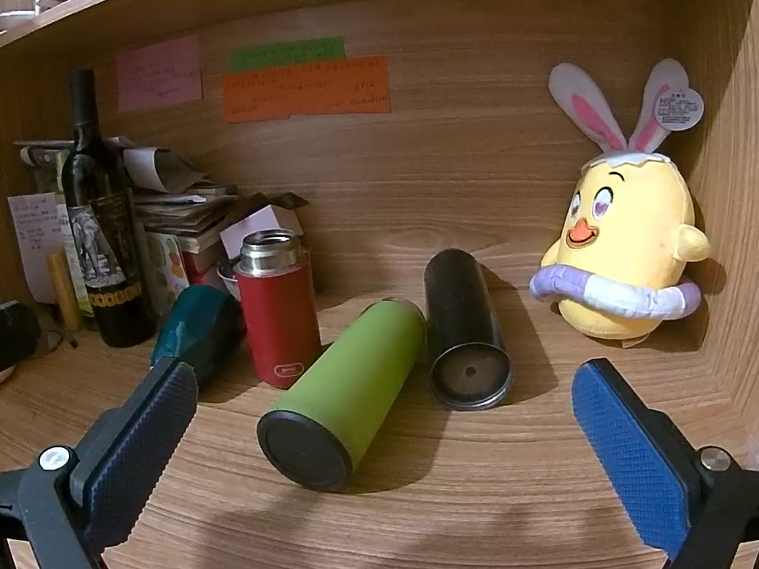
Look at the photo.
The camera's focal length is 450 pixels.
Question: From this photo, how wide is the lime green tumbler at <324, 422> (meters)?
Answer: 0.060

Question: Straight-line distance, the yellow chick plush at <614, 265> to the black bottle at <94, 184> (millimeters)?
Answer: 491

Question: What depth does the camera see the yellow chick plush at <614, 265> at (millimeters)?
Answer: 340

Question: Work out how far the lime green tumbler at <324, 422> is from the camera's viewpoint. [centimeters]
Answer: 23.9

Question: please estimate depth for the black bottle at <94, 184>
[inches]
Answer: 15.0

